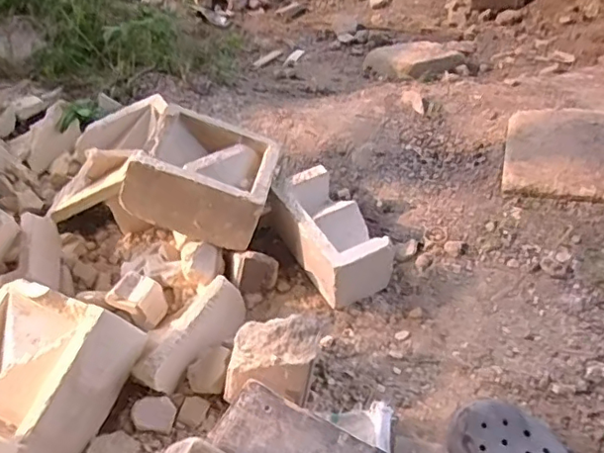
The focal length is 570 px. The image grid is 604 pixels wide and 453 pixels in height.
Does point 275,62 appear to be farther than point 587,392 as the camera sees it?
Yes

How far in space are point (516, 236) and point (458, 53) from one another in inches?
32.02

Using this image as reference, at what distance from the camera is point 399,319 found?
816 mm

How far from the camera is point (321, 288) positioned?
2.785 ft

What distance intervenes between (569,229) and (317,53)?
3.427ft

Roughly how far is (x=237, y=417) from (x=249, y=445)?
3.4 centimetres

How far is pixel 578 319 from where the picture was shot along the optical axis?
0.78 metres

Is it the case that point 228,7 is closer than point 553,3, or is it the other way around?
point 553,3

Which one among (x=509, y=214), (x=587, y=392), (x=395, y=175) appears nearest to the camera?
(x=587, y=392)

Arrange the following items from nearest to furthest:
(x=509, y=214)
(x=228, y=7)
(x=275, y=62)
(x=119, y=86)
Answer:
(x=509, y=214) → (x=119, y=86) → (x=275, y=62) → (x=228, y=7)

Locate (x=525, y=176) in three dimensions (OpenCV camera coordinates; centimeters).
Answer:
(35.8, -8.0, 90.9)

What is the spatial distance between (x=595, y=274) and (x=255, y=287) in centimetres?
49.2

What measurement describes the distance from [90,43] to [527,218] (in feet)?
3.42

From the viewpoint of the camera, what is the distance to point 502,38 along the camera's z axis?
1662 millimetres

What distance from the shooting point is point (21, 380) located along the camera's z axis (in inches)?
27.45

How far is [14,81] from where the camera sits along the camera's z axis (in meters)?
1.30

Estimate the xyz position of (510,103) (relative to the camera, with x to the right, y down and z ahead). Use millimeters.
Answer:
(407, -241, 1107)

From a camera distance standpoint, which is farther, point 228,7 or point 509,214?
point 228,7

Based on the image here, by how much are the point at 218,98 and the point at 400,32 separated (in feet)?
2.64

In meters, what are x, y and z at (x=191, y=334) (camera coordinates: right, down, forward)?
(-0.144, 0.141, 0.739)

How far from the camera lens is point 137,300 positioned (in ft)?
2.59

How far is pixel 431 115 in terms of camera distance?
1143 millimetres

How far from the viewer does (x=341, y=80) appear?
1.49 metres
